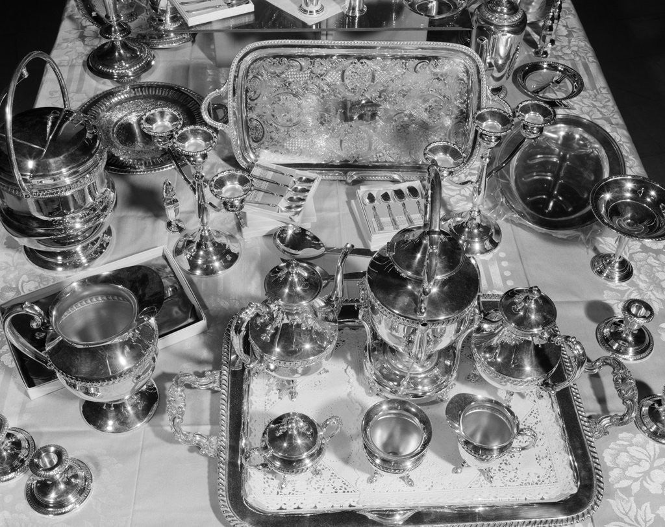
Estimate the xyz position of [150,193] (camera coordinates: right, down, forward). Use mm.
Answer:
(-386, -148, 1476)

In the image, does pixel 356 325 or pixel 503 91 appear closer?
pixel 356 325

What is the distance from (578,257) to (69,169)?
97 cm

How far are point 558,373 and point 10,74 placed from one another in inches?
102

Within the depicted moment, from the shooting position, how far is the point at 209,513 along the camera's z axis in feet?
3.35

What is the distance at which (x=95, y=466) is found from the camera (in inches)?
42.0

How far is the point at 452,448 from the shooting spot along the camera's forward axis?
3.44 ft

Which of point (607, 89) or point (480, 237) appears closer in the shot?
point (480, 237)

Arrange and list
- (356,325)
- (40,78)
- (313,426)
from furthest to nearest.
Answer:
(40,78) → (356,325) → (313,426)

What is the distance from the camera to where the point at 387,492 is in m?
1.01

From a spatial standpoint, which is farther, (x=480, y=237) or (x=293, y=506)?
(x=480, y=237)

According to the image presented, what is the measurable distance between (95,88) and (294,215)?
69 cm

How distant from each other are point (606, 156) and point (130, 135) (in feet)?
3.41

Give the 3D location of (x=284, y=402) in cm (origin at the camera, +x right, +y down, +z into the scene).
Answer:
(-8, 22, 111)

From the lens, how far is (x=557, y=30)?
189cm

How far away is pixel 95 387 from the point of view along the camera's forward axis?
1.00 metres

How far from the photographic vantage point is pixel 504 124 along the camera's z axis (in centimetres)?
133

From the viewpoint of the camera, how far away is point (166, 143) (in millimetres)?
1276

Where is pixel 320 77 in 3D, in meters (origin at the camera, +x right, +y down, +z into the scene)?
(-0.02, -0.38, 1.41)

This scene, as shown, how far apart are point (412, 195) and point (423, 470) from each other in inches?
23.5

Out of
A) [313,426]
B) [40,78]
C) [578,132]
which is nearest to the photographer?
[313,426]

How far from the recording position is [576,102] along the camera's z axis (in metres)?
1.68

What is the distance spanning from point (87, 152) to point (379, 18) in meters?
0.71
